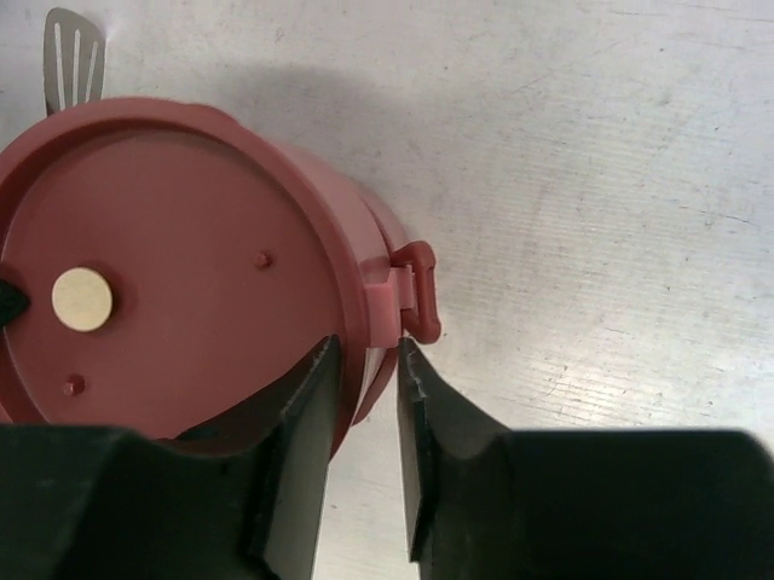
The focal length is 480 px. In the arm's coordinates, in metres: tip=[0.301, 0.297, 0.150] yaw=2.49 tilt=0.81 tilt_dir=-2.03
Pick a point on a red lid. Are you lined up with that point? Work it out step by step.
Red lid: at (221, 256)
Spot straight below the gripper: (367, 349)
Error right in the picture ≈ -0.047 m
Error up in the picture ≈ 0.029 m
Picture right, in the arm's axes = (cos(yaw), sin(yaw)) = (cos(2.49), sin(2.49)) = (-0.795, 0.606)
Picture up, in the arm's axes = (-sin(yaw), cos(yaw)) = (-0.606, -0.795)
Move = error right × picture right + error up × picture up = -0.047 × (-0.795, 0.606) + 0.029 × (-0.606, -0.795) = (0.020, -0.052) m
Target = tip + move = (0.301, 0.297) + (0.020, -0.052) = (0.321, 0.245) m
Length of the move = √(0.020² + (-0.052)²) = 0.056 m
Lined up (within 0.02 m)? 0.056 ≥ 0.02, so no
